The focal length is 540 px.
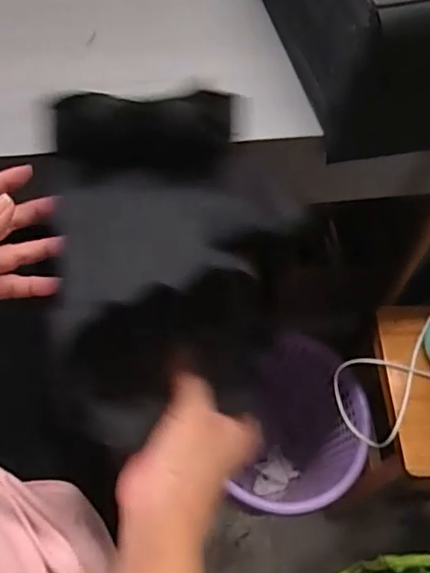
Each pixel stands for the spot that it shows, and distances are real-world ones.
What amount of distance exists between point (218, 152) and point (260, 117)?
13.4 cm

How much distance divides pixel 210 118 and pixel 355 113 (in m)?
0.191

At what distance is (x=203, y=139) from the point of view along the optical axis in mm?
416

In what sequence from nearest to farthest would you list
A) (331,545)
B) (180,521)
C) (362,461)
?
(180,521) < (362,461) < (331,545)

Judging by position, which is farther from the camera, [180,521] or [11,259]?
[11,259]

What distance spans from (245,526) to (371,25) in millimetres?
894

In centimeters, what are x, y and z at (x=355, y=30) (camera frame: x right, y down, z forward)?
(12.8, -23.4, 46.9)

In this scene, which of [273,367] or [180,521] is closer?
[180,521]

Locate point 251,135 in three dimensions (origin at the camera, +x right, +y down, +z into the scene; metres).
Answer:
(0.036, -0.151, 0.525)

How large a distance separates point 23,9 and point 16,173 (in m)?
0.272

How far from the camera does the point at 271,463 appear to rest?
3.492 ft

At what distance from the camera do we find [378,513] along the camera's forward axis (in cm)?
106.2

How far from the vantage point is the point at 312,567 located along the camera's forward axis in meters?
1.021

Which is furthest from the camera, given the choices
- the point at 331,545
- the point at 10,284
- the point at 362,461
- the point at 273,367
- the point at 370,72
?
the point at 331,545

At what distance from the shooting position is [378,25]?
17.83 inches

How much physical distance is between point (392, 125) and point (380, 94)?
0.038m

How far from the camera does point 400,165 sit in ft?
1.902

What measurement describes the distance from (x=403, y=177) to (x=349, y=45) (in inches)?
6.97

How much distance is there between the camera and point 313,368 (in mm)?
923

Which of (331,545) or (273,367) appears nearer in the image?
(273,367)

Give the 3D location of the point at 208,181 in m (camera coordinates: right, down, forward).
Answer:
(-0.005, -0.088, 0.439)

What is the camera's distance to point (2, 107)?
1.775 feet

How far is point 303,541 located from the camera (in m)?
1.044
